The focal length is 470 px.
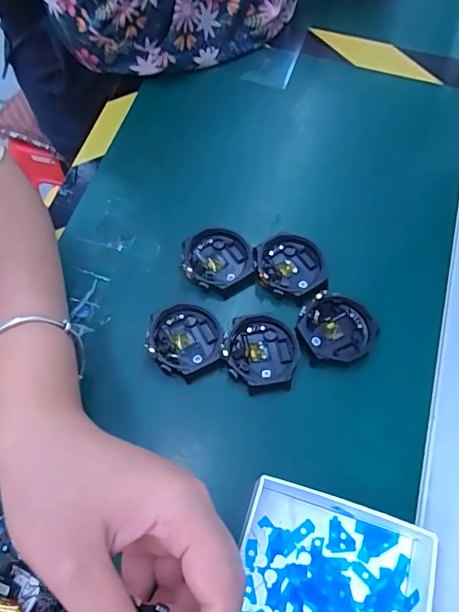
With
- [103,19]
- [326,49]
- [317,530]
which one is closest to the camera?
[317,530]

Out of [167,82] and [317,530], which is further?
[167,82]

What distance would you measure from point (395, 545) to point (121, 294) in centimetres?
23.5

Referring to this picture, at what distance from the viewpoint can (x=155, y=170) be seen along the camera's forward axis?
411 millimetres

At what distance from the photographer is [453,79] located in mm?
472

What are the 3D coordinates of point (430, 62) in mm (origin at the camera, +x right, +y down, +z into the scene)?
(184, -224, 478)

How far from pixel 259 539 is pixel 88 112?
0.578 m

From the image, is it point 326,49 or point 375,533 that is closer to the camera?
point 375,533

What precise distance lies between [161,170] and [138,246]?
92 mm

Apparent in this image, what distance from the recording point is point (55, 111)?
0.677 meters

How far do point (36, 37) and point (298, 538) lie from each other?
25.02 inches

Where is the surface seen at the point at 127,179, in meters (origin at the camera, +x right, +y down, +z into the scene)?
(-0.089, -0.107, 0.407)

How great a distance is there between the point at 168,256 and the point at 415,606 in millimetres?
266

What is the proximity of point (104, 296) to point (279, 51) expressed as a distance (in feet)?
1.014

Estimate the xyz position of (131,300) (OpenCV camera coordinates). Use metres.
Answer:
(-0.071, -0.003, 0.332)

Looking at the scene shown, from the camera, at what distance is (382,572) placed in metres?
0.261

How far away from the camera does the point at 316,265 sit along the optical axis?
0.355 metres

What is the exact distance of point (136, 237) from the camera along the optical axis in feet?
1.174

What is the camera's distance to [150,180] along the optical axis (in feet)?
1.339

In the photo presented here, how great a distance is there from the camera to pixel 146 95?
0.433m

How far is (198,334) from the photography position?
321 millimetres

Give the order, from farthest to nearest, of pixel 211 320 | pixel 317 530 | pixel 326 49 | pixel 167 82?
pixel 326 49 → pixel 167 82 → pixel 211 320 → pixel 317 530

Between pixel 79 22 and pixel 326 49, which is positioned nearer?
pixel 79 22
